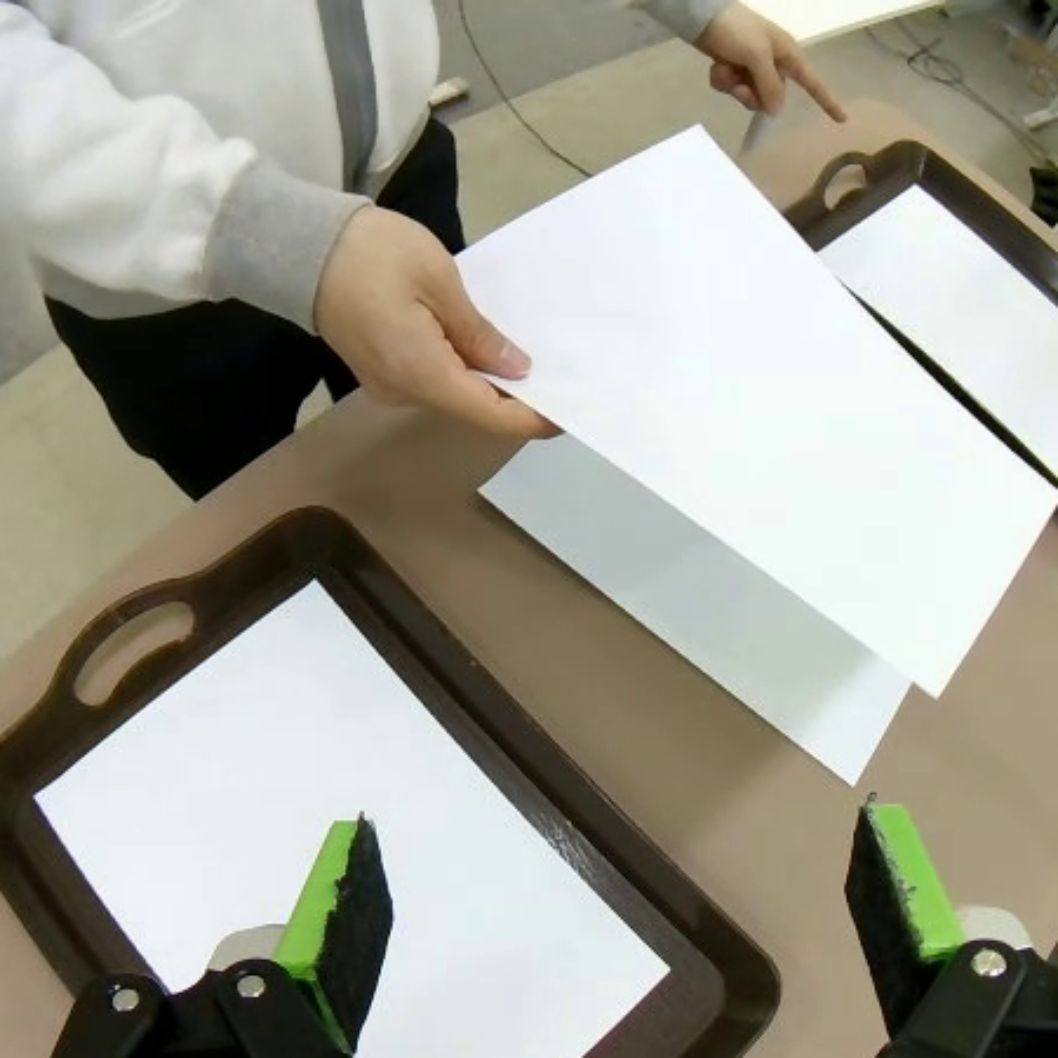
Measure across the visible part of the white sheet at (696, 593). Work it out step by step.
Actual size ≈ 29.5 cm
Edge pixels: (517, 455), (880, 734)
Size in pixels = √((880 - 517)² + (734 - 455)²) = 458 px
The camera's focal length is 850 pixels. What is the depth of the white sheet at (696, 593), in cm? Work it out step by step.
Depth = focal length × actual size / size in pixels = 850 × 29.5 / 458 = 54.7 cm
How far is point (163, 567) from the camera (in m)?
0.468
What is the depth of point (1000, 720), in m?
0.537
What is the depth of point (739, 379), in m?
0.411
